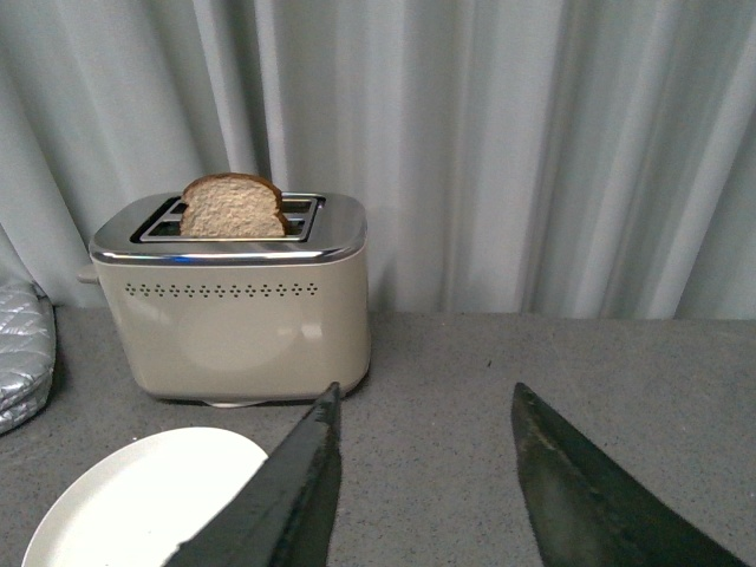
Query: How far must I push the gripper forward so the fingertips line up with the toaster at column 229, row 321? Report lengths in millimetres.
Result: 276 mm
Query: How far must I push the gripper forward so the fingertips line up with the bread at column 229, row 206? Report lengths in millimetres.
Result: 336 mm
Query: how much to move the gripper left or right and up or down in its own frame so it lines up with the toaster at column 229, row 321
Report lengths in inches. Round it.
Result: Left 6 in, then down 7 in
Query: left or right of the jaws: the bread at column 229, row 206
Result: Left
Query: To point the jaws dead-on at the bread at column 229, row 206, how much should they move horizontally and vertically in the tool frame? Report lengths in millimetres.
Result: Left 146 mm, then down 80 mm
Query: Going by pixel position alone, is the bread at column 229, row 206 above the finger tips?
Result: Yes
